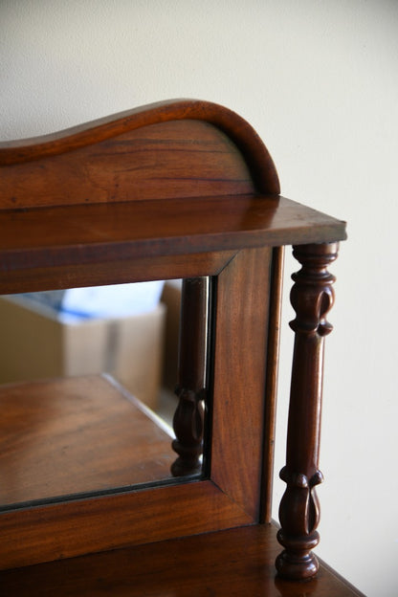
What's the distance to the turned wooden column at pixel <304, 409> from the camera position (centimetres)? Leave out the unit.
122.4
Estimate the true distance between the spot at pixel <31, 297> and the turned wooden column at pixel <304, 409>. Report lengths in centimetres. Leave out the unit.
28.3
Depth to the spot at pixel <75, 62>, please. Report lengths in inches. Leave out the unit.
50.4
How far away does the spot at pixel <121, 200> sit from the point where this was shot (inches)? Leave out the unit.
47.6
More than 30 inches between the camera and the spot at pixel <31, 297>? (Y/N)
Y.
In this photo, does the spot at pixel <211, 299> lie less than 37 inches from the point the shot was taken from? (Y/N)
N.
